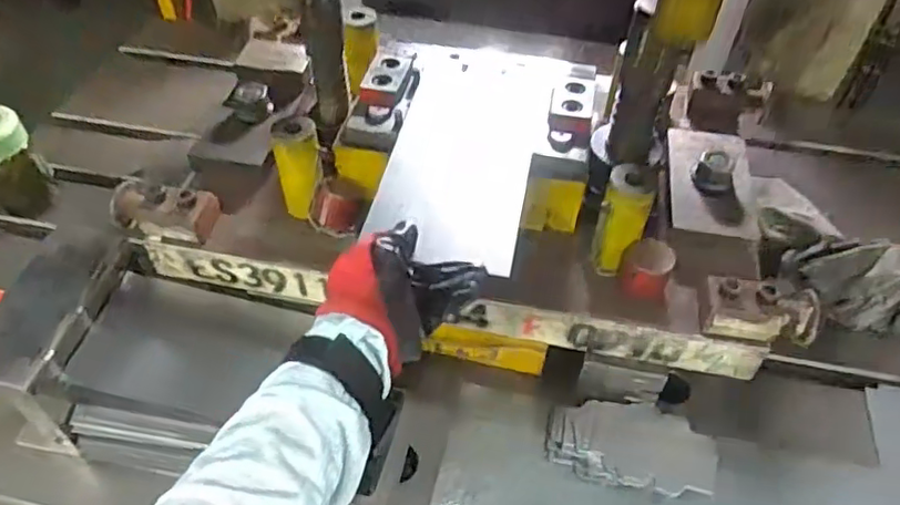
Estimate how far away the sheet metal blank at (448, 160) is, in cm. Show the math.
Edge pixels: (487, 51), (433, 262)
Real span ≈ 19.7 cm
Apparent span = √((487 - 433)² + (262 - 51)²) = 218 px
Focal length ≈ 660 px
Depth = focal length · real span / apparent span = 660 · 19.7 / 218 = 59.6 cm
